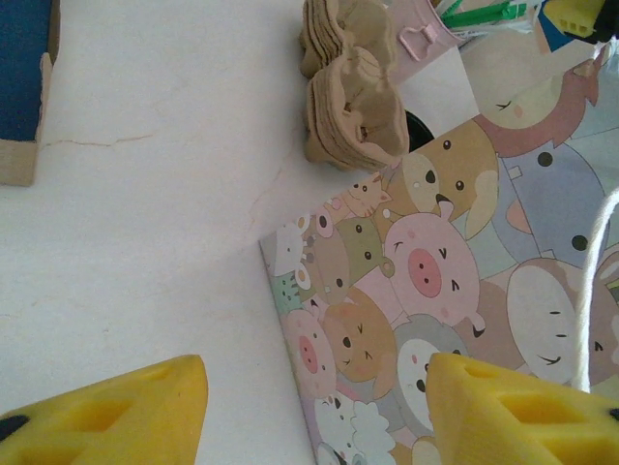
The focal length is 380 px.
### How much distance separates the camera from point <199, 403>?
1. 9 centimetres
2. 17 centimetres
1

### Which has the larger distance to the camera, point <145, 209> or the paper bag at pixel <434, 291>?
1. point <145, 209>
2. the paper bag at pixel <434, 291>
1

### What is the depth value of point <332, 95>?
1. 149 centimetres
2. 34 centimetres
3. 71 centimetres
2

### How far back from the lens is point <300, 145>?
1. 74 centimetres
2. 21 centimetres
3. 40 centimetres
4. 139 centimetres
3

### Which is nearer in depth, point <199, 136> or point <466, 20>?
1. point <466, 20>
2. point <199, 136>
2

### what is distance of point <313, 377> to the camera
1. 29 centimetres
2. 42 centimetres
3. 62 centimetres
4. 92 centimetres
1

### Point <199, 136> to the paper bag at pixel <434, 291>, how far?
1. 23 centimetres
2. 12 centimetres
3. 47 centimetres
1

